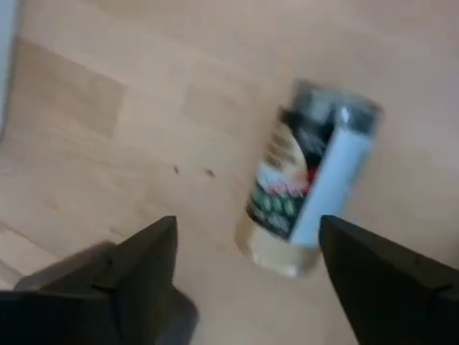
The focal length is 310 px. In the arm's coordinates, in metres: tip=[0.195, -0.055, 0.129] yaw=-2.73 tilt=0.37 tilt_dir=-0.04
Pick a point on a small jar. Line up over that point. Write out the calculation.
Small jar: at (307, 192)
Going straight down, the gripper lands at: (278, 183)
Gap right in the image: about 0.017 m
Gap up in the image: about -0.004 m
Image right, in the arm's axes = (cos(yaw), sin(yaw)) = (cos(-2.73), sin(-2.73)) = (-0.916, -0.400)
Image up, in the arm's axes = (-sin(yaw), cos(yaw)) = (0.400, -0.916)
Move = gap right * image right + gap up * image up = 0.017 * (-0.916, -0.400) + (-0.004) * (0.400, -0.916) = (-0.017, -0.003) m
New position = tip + move = (0.195, -0.055) + (-0.017, -0.003) = (0.178, -0.058) m
Distance to move = sqrt((-0.017)^2 + (-0.003)^2) = 0.017 m
Lined up to begin with (within 0.02 m)? 0.017 < 0.02, so yes
